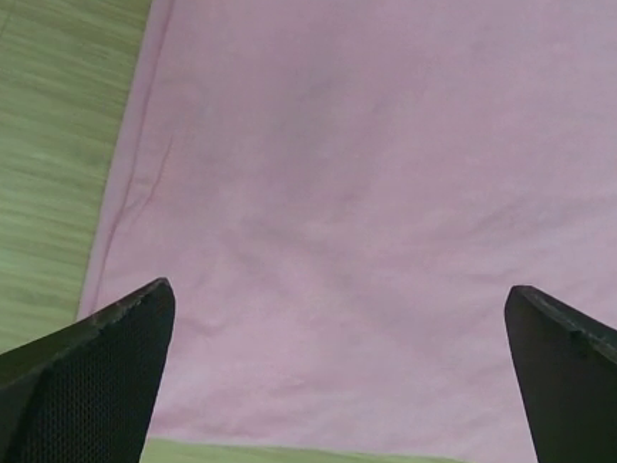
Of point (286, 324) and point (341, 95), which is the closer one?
point (341, 95)

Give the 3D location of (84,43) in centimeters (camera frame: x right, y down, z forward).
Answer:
(-9.4, -8.0, 24.3)

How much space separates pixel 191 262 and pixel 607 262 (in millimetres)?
235

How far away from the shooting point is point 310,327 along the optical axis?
289mm

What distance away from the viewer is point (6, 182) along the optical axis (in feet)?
0.820

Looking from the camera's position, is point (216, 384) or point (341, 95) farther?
point (216, 384)

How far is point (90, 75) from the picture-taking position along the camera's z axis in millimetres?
247

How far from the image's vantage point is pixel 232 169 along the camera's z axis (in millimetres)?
265

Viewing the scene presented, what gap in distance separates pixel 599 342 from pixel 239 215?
19.5 cm

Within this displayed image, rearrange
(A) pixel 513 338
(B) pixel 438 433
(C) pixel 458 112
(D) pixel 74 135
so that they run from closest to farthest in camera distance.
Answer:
(A) pixel 513 338
(D) pixel 74 135
(C) pixel 458 112
(B) pixel 438 433

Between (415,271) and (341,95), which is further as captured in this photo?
(415,271)

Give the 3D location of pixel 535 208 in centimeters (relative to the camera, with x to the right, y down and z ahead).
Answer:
(12.5, -1.3, 29.7)

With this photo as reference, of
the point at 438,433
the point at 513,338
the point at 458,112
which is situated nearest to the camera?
the point at 513,338

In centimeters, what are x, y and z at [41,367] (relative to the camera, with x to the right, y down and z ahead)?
(-4.2, 2.1, 9.2)

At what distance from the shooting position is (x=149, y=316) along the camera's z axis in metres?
0.135

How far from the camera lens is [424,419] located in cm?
31.4

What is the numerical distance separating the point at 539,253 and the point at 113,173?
22.5 centimetres

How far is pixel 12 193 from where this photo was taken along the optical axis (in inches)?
9.89

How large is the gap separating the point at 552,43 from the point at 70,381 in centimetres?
27.6

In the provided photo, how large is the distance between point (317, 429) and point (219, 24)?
0.691 ft

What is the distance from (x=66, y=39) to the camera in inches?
9.52

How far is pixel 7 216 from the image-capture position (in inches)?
9.96

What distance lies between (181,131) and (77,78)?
0.047 m
